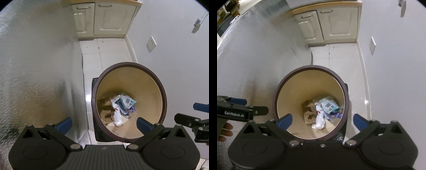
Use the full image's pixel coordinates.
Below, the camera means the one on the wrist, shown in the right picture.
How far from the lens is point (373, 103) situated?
0.600m

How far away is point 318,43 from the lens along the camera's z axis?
0.956 m

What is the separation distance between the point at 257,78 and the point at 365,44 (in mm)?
747

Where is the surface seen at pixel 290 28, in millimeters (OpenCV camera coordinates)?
(-226, -421, 536)

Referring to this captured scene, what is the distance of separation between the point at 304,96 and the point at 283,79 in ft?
0.560

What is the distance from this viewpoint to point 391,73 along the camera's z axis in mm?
341

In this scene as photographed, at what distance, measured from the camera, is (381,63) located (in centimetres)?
42.9

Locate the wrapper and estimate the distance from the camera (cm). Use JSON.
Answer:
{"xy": [329, 104], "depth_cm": 44.1}

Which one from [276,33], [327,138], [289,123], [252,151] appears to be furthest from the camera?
[276,33]

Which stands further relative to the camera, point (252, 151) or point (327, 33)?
point (327, 33)

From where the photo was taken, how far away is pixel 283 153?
0.043 meters

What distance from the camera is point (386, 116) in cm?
38.9

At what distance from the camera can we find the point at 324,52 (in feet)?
3.145

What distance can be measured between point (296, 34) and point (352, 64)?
1.822ft

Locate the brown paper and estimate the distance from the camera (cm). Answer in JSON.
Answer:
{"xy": [309, 111], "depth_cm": 49.9}

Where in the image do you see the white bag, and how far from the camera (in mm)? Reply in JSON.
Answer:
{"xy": [320, 121], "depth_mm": 463}

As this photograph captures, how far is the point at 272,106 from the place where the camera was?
11.45 inches

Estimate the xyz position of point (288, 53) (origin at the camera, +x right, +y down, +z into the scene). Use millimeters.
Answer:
(-217, -230, 538)

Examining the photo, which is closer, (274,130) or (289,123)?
(274,130)

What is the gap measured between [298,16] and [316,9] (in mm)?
166
